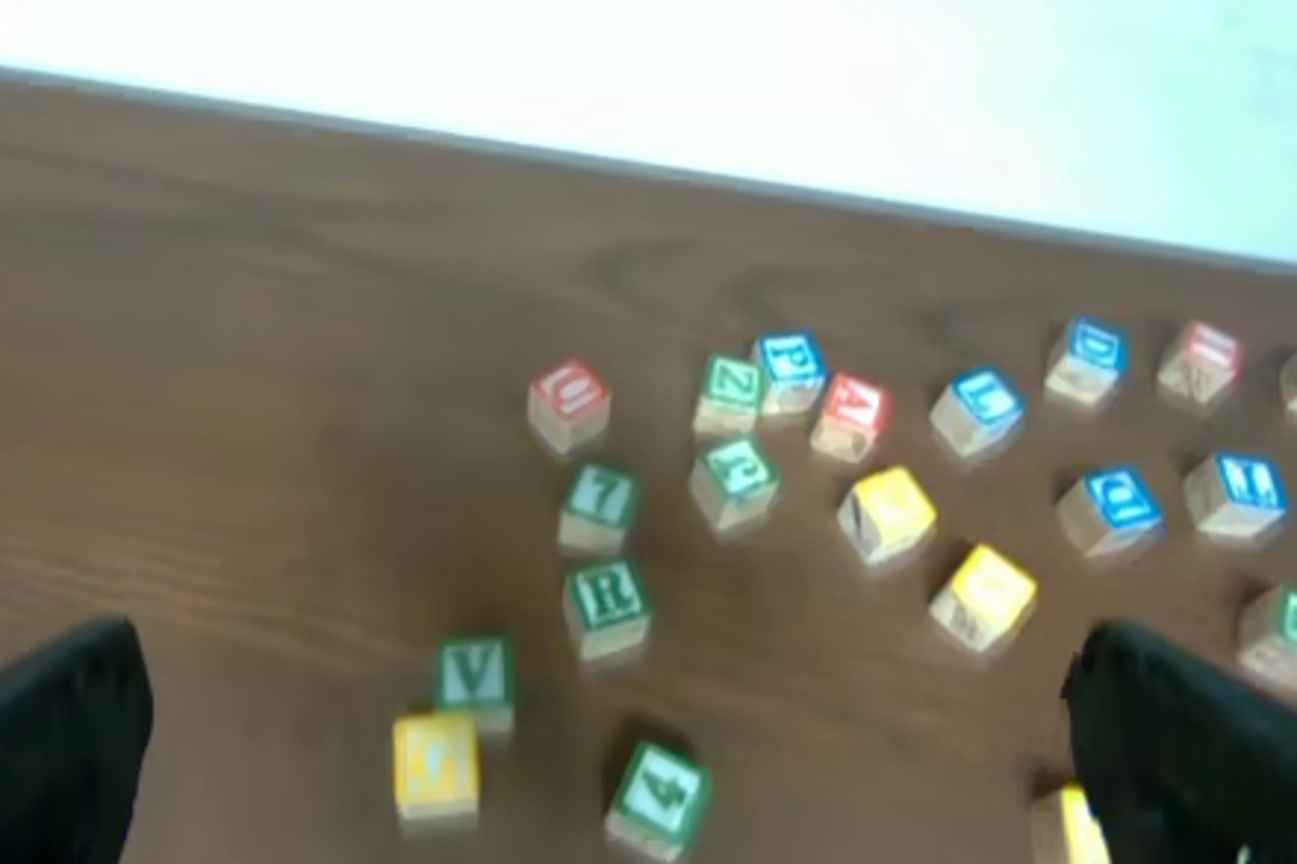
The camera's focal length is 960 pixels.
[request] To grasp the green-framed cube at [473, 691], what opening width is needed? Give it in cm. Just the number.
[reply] 3.0
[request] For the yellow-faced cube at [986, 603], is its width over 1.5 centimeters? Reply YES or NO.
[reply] YES
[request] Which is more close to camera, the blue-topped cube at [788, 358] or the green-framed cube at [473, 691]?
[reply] green-framed cube
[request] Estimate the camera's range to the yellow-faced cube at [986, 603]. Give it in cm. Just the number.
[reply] 42.5
